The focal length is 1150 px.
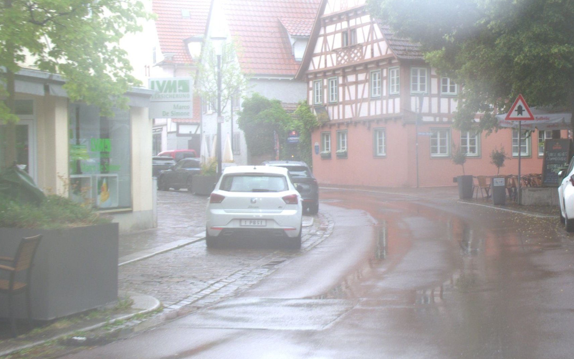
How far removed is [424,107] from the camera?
48858 millimetres

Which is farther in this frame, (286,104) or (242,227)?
(286,104)

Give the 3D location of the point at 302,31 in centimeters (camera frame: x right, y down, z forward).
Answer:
(85, -829, 6527)

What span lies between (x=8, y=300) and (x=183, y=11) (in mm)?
70404

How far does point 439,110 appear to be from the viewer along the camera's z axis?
4924 cm

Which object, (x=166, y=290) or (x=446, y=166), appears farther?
(x=446, y=166)

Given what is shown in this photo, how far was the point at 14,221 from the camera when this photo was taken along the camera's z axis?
10784 millimetres

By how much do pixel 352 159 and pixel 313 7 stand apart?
54.4 ft

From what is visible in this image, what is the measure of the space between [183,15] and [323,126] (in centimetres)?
2626

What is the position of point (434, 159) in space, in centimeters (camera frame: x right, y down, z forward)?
(626, -85, 4903)

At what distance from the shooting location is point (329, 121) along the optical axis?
55380 millimetres

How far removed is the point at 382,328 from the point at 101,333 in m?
2.57

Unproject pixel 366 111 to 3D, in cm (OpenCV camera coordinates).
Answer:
(358, -307, 5222)

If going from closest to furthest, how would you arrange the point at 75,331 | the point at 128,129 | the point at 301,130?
the point at 75,331 → the point at 128,129 → the point at 301,130

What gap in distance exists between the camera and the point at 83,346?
10133 millimetres

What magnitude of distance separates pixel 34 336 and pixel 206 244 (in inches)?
398

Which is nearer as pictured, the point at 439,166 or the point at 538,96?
the point at 538,96

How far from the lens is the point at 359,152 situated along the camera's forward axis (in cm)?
5313

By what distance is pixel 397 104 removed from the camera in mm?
49753

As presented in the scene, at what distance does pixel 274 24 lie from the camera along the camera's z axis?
65.8 metres

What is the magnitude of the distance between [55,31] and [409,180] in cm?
3802

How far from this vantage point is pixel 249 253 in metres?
19.0

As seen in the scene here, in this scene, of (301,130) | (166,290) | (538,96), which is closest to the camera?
(166,290)
